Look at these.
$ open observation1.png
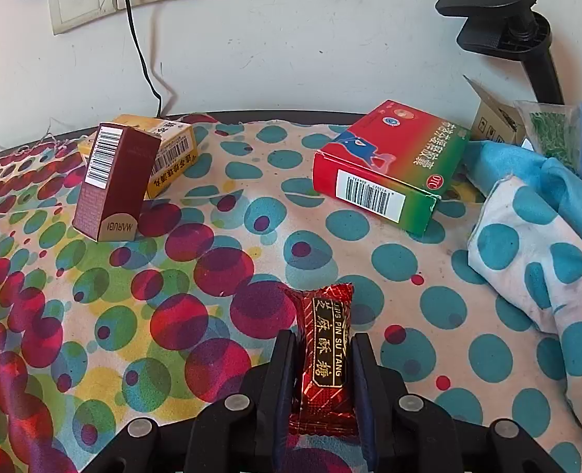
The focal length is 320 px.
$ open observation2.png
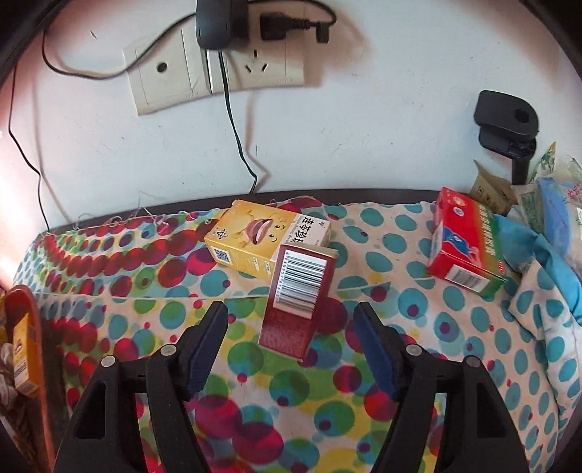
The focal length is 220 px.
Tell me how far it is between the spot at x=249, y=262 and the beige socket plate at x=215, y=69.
Best guess: 14.5 centimetres.
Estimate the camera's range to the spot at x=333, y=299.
Roughly 14.3 centimetres.
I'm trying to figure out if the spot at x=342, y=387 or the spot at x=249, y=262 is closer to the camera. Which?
The spot at x=342, y=387 is the nearer one.
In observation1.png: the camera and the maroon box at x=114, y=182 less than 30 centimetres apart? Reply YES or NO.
YES
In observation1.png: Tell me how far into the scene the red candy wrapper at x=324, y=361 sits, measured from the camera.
The camera is 10.1 centimetres from the red candy wrapper at x=324, y=361.
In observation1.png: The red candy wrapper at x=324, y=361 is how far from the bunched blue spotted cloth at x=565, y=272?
Around 11.6 centimetres, point to point.
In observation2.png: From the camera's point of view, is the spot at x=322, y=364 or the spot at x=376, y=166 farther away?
The more distant is the spot at x=376, y=166.
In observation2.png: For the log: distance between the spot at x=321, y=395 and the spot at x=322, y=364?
It's about 1.9 centimetres.
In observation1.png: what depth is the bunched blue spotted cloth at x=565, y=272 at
I'd estimate 10.5 centimetres.
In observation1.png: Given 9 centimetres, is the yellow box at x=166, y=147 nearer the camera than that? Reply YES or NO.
NO
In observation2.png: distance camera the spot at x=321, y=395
Roughly 10.4 centimetres.
